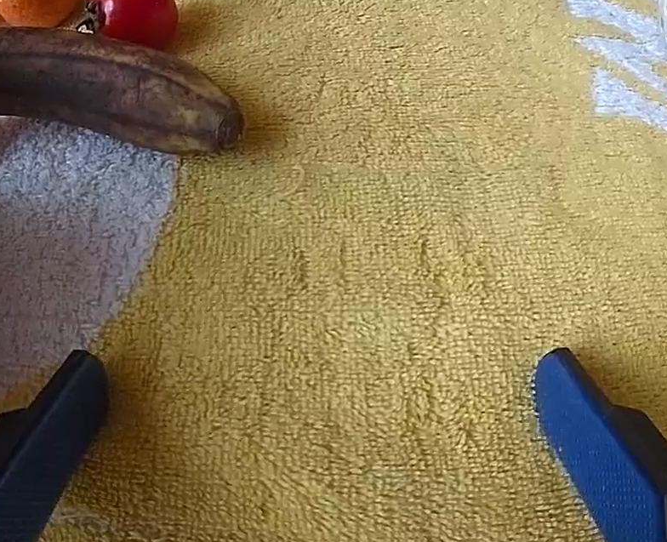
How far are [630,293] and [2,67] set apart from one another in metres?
0.18

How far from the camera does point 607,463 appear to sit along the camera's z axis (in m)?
0.08

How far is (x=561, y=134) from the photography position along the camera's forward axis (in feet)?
0.46

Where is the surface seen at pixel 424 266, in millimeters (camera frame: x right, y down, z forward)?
(22, -1, 123)

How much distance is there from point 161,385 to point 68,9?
148mm

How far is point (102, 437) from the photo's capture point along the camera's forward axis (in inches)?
4.10

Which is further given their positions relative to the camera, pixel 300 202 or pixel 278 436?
pixel 300 202

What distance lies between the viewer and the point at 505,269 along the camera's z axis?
12.3 centimetres

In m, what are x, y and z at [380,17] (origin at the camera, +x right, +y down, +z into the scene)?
(0.017, -0.086, 0.162)

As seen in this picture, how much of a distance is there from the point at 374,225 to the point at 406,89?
48mm

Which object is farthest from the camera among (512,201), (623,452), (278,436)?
(512,201)

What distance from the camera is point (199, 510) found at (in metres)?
0.10

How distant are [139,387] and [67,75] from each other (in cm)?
8.4

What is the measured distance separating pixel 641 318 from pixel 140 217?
0.13m

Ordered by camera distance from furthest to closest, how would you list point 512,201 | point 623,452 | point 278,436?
point 512,201, point 278,436, point 623,452

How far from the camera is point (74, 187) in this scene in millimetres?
135

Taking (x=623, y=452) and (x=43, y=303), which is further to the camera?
(x=43, y=303)

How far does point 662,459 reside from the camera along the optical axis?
0.07 meters

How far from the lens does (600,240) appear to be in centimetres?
12.5

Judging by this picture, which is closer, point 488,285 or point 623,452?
point 623,452

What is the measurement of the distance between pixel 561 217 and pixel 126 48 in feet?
0.41

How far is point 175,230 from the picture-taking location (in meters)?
0.13

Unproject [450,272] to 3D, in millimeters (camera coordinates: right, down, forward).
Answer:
(28, 1, 123)
